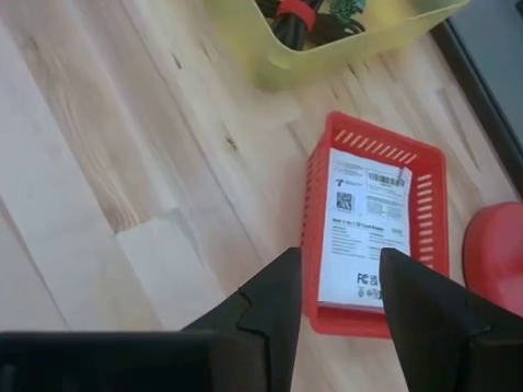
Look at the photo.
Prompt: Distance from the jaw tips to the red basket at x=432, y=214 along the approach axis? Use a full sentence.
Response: Counting only the direction the gripper points, the red basket at x=432, y=214 is ahead of the jaw tips by 17.3 centimetres.

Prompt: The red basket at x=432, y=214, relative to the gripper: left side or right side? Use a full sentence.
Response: Compared with the jaws, the red basket at x=432, y=214 is off to the right.

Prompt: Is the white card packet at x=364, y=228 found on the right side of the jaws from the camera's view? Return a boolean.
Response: true

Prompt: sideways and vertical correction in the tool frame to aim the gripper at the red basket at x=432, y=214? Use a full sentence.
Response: The in-plane displacement from the gripper axis to the red basket at x=432, y=214 amounts to 9.1 centimetres to the right and 5.8 centimetres down.

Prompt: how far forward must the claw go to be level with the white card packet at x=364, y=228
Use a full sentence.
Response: Moving straight along its axis, the tool tip reaches the level of the white card packet at x=364, y=228 after 14.9 centimetres.

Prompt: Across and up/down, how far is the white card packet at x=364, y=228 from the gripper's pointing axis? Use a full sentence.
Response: Aligning the claw with the white card packet at x=364, y=228 in gripper coordinates takes 3.2 centimetres to the right and 6.0 centimetres down.

